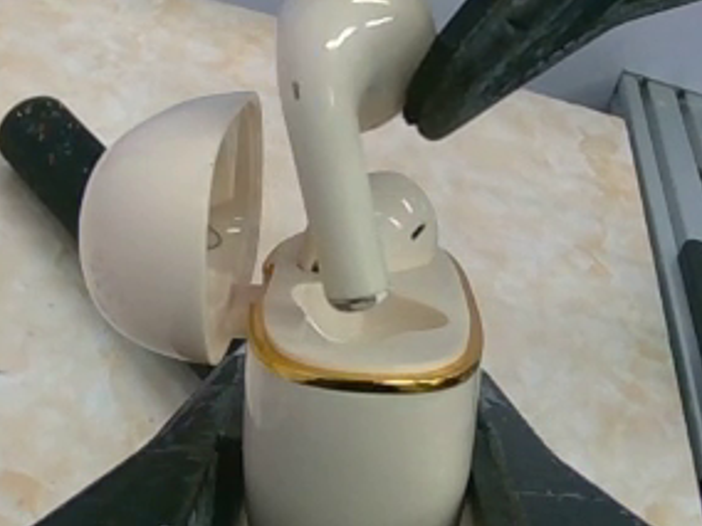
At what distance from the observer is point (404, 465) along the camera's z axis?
9.5 centimetres

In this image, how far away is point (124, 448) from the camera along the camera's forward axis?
1.349 ft

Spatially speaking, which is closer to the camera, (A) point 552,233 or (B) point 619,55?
(A) point 552,233

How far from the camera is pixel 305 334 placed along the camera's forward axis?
9.5cm

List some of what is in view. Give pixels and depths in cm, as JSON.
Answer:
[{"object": "cream earbud", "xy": [349, 60], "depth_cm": 9.1}, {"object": "black cylinder", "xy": [38, 134], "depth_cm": 49.7}, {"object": "charging case", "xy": [364, 514], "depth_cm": 9.6}]

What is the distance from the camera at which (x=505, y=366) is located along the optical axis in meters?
0.507

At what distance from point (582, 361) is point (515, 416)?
16.56 inches

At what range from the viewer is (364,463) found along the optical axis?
9.4 cm

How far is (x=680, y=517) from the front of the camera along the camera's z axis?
461 millimetres

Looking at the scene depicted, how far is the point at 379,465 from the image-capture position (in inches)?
3.70

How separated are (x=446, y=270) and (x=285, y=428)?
0.022 meters

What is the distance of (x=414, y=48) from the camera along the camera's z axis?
0.311 ft

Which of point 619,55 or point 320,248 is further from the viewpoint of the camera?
point 619,55

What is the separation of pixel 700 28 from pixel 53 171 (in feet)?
1.644

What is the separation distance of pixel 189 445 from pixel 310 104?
0.038 metres

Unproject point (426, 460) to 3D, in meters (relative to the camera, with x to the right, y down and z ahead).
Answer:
(0.007, 0.018, 0.096)

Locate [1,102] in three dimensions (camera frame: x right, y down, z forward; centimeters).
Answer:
(-18.5, -8.5, 56.5)
